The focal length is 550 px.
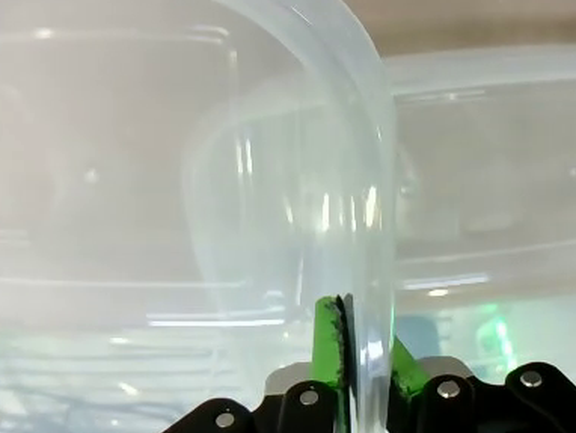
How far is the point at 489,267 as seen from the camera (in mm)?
366

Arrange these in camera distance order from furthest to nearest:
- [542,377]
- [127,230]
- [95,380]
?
[95,380] > [127,230] > [542,377]

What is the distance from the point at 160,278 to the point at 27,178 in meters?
0.110

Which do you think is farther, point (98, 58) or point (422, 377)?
point (98, 58)

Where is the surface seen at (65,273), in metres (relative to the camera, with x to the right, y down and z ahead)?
(-0.156, 0.040, 0.363)

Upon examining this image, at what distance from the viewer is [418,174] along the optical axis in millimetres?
331

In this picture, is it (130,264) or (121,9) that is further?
(130,264)

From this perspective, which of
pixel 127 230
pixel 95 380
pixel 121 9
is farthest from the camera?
pixel 95 380

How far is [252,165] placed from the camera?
0.314 metres

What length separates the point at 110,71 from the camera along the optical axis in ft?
0.941

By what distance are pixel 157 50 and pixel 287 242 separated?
0.454 feet

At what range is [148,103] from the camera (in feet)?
0.970

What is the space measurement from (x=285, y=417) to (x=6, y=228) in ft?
1.033

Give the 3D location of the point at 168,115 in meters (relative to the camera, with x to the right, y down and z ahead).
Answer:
(-0.068, -0.056, 0.299)

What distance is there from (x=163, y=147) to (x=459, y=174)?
18.0 centimetres

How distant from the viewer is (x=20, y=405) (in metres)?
0.405

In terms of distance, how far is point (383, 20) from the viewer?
284 mm

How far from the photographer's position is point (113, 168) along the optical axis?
0.318 meters

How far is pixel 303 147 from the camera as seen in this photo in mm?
306

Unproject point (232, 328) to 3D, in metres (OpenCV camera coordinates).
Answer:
(-0.039, 0.077, 0.374)

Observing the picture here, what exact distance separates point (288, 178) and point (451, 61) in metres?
0.116

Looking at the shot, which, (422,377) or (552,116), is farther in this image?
(552,116)

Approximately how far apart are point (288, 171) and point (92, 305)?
0.176 m
